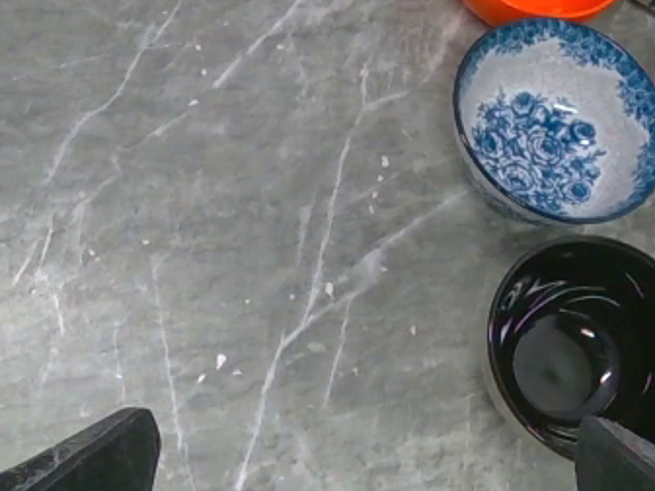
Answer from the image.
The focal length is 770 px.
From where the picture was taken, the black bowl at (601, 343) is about 15.5 inches away.
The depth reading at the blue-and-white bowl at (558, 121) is 17.5 inches.
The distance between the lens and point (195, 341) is 14.9 inches.
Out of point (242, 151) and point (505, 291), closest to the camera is point (505, 291).
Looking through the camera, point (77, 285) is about 15.0 inches away.
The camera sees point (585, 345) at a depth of 15.6 inches.
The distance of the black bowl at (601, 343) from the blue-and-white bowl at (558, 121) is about 5.3 inches.
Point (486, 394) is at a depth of 15.4 inches.
